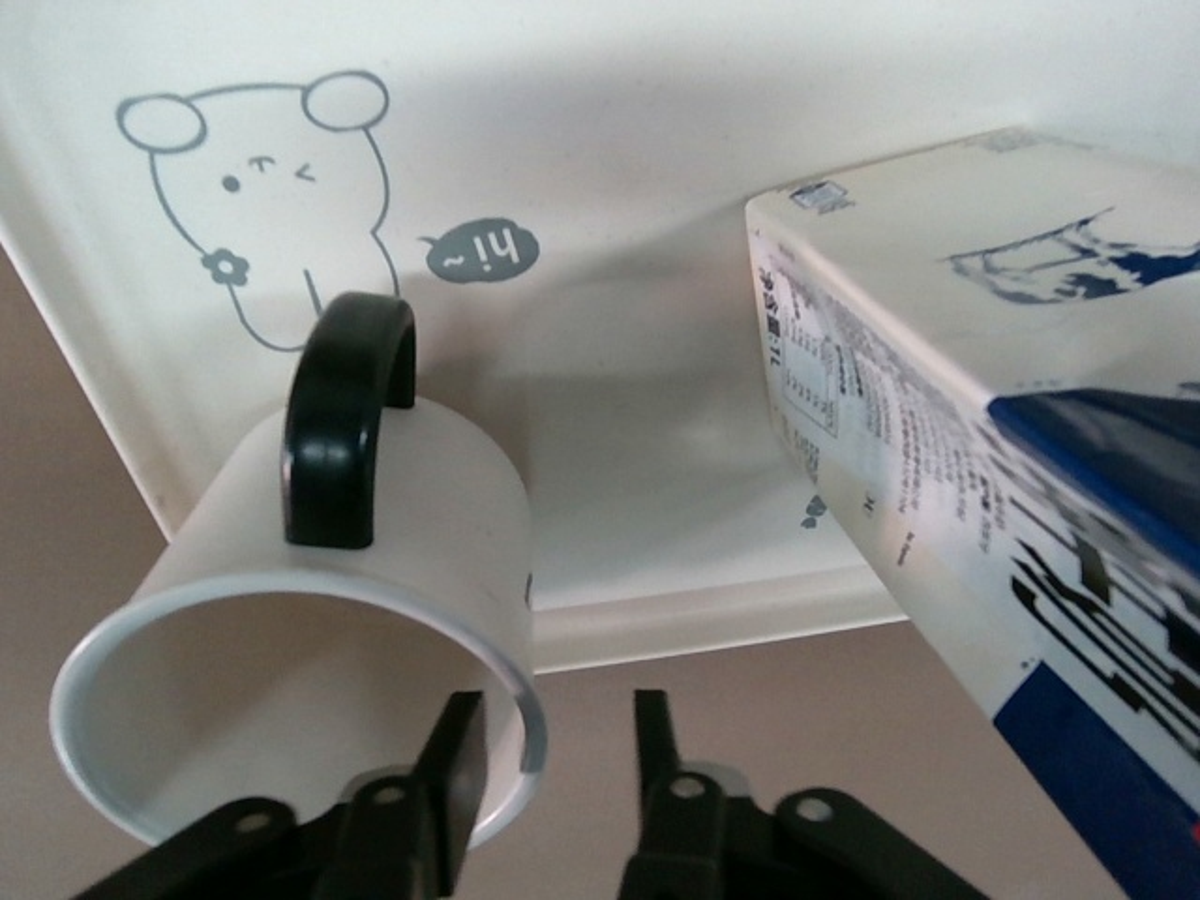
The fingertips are 0.077m off the table.
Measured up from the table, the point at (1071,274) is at 0.074m.
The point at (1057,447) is 0.116m above the table.
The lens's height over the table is 0.185m.
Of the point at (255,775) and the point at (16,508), the point at (255,775) is higher.
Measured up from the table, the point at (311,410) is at 0.069m.
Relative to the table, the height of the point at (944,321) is 0.083m.
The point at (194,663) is 0.060m above the table.
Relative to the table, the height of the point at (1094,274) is 0.076m.
